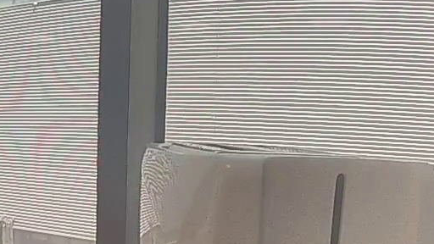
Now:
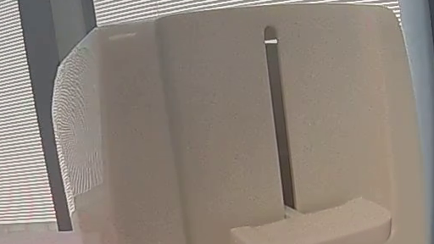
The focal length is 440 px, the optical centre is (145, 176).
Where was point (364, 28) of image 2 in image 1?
[411, 184]
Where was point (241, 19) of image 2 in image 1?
[322, 167]
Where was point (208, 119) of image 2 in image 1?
[284, 236]
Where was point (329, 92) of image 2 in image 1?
[374, 227]
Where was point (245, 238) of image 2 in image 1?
out of view
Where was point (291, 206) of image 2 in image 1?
out of view
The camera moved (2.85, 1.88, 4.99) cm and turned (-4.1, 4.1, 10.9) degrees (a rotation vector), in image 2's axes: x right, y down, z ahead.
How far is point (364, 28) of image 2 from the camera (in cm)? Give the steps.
In image 1: (411, 184)
Lens distortion: too large to triangulate
Depth by eye ≈ 13.9 cm
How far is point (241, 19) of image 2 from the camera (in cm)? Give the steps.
In image 1: (322, 167)
Lens distortion: too large to triangulate
Depth by eye ≈ 13.0 cm
